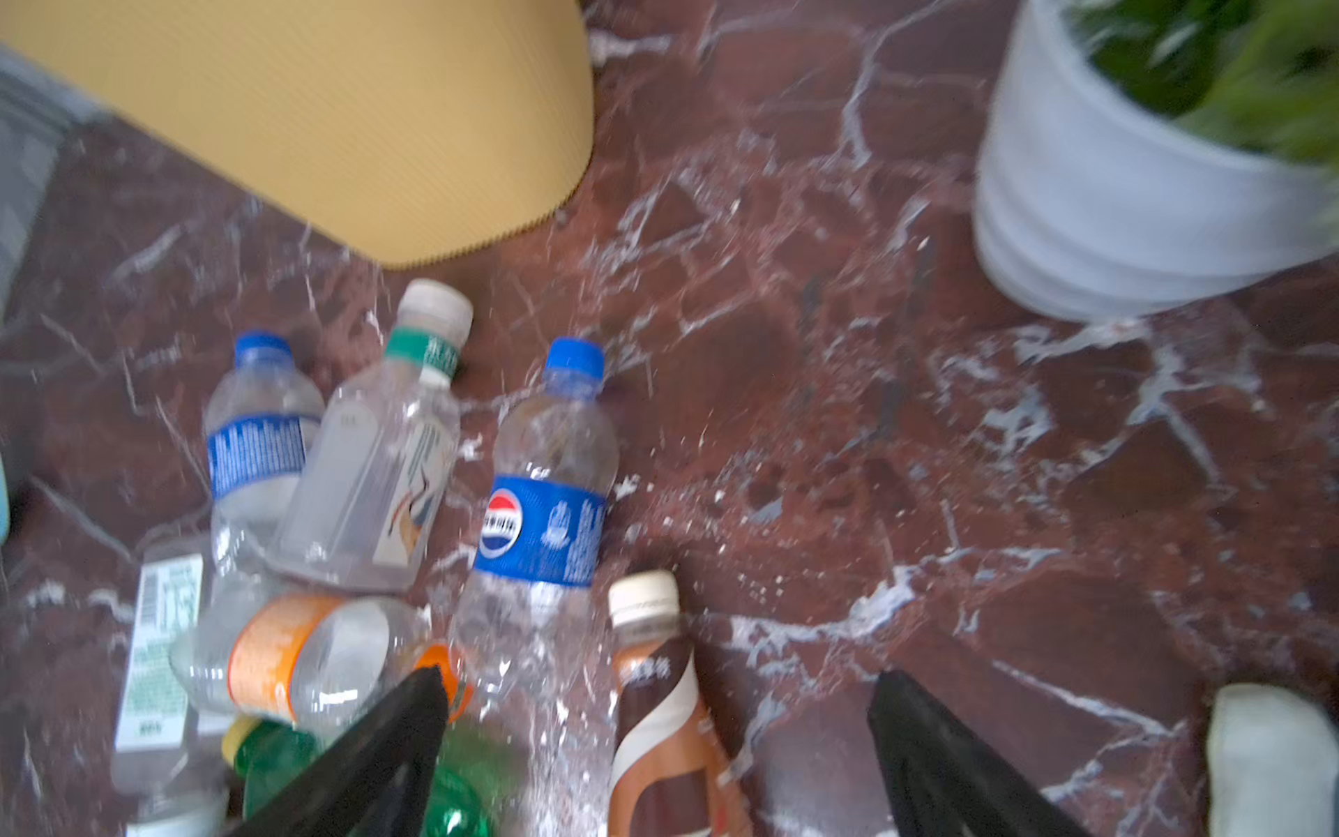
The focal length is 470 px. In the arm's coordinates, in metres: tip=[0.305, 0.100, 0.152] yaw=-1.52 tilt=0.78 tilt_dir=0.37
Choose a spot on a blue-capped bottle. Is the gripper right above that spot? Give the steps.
Blue-capped bottle: pixel (523, 612)
Where the gripper would land: (736, 615)
Offset right in the image ≈ -0.089 m
Offset up in the image ≈ 0.004 m
Image right, in the arm's axes = (cos(yaw), sin(yaw)) = (cos(-1.52), sin(-1.52)) = (0.051, -0.999)
Image up, in the arm's axes = (-sin(yaw), cos(yaw)) = (0.999, 0.051)
Move = offset right · image right + offset up · image up = -0.089 · (0.051, -0.999) + 0.004 · (0.999, 0.051) = (-0.001, 0.089) m
New position = tip + move = (0.305, 0.100) + (-0.001, 0.089) = (0.304, 0.189) m
Distance to move = √((-0.001)² + 0.089²) = 0.089 m
Lined up (within 0.02 m)? 0.089 ≥ 0.02, so no
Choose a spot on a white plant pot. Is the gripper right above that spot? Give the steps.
White plant pot: pixel (1127, 219)
Where the gripper would land: (736, 615)
Offset right in the image ≈ 0.132 m
Offset up in the image ≈ 0.114 m
Image right, in the arm's axes = (cos(yaw), sin(yaw)) = (cos(-1.52), sin(-1.52)) = (0.051, -0.999)
Image up, in the arm's axes = (-sin(yaw), cos(yaw)) = (0.999, 0.051)
Move = offset right · image right + offset up · image up = 0.132 · (0.051, -0.999) + 0.114 · (0.999, 0.051) = (0.121, -0.126) m
New position = tip + move = (0.305, 0.100) + (0.121, -0.126) = (0.426, -0.026) m
Distance to move = √(0.121² + (-0.126)²) = 0.175 m
Lined up (within 0.02 m)? 0.175 ≥ 0.02, so no
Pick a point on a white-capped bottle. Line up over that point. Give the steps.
White-capped bottle: pixel (351, 542)
Where the gripper would land: (736, 615)
Offset right in the image ≈ -0.180 m
Offset up in the image ≈ 0.033 m
Image right, in the arm's axes = (cos(yaw), sin(yaw)) = (cos(-1.52), sin(-1.52)) = (0.051, -0.999)
Image up, in the arm's axes = (-sin(yaw), cos(yaw)) = (0.999, 0.051)
Move = offset right · image right + offset up · image up = -0.180 · (0.051, -0.999) + 0.033 · (0.999, 0.051) = (0.024, 0.182) m
New position = tip + move = (0.305, 0.100) + (0.024, 0.182) = (0.329, 0.282) m
Distance to move = √(0.024² + 0.182²) = 0.184 m
Lined up already (within 0.02 m)? 0.184 ≥ 0.02, so no
